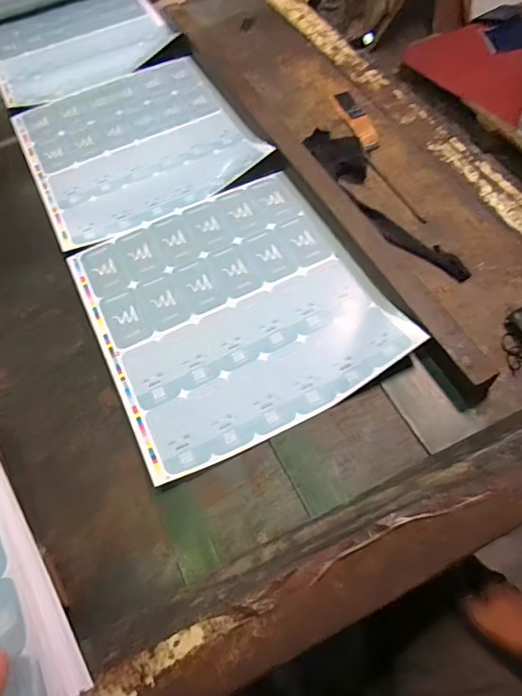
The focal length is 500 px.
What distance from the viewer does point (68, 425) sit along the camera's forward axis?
0.610 meters

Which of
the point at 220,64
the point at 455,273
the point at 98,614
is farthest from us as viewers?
the point at 220,64

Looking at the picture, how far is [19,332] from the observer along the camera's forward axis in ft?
2.239

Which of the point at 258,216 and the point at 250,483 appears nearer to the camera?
the point at 250,483

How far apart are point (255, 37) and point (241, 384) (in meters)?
0.804

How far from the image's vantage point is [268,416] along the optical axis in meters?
0.598

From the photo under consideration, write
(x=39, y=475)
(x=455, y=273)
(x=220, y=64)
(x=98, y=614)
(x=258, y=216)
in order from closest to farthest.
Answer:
(x=98, y=614) < (x=39, y=475) < (x=455, y=273) < (x=258, y=216) < (x=220, y=64)

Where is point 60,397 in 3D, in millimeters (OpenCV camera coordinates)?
(-251, 62, 630)

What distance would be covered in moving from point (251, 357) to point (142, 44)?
792 mm

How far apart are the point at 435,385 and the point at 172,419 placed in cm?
31.8

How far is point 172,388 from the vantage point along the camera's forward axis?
62.8cm

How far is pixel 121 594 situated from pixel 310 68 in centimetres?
93.0

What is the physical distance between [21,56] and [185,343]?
0.820 meters

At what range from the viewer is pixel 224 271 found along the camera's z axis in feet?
2.352

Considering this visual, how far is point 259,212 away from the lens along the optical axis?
0.768 m

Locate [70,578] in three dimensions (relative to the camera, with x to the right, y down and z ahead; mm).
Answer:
(-198, 240, 526)

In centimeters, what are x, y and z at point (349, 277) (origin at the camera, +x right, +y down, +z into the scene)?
(12.2, -9.8, 69.7)

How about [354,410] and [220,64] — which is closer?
[354,410]

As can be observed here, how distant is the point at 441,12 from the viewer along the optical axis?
7.799 feet

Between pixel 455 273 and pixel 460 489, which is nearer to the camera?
pixel 460 489

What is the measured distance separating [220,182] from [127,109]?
11.27 inches

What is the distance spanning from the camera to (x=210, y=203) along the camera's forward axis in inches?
30.92

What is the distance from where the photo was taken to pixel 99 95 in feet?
3.146
